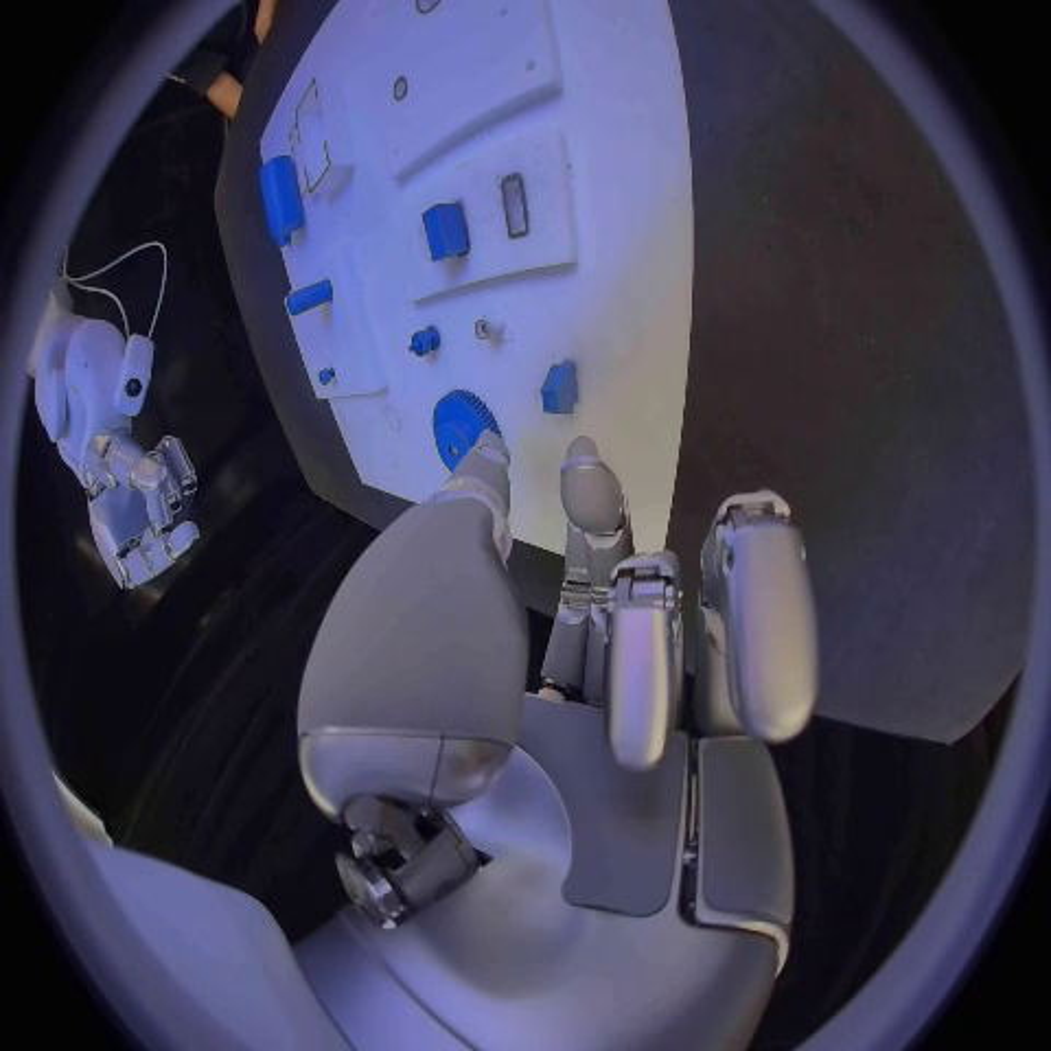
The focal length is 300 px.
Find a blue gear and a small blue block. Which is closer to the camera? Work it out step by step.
Blue gear: at (460, 417), depth ~ 19.2 cm
Small blue block: at (559, 395), depth ~ 13.7 cm
Comparison: 13.7 < 19.2
Answer: small blue block
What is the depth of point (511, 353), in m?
0.162
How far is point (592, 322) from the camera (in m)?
0.132
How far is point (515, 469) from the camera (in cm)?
20.9
